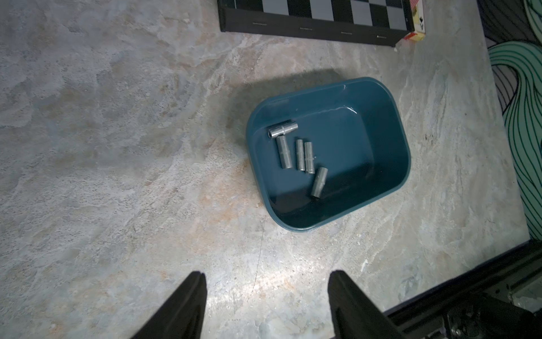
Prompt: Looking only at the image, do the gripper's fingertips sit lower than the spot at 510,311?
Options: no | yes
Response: no

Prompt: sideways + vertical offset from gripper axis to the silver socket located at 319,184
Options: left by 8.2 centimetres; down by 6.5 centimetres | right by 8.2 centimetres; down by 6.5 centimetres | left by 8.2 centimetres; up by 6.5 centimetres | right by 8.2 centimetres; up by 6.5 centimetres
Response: right by 8.2 centimetres; down by 6.5 centimetres

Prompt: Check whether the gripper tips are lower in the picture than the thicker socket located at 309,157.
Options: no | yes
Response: yes

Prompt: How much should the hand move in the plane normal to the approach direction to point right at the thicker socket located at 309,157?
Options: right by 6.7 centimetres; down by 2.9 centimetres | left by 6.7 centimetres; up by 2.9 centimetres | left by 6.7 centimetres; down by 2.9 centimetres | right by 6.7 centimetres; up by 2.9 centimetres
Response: right by 6.7 centimetres; down by 2.9 centimetres

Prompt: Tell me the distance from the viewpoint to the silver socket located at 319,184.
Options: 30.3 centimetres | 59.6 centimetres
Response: 30.3 centimetres

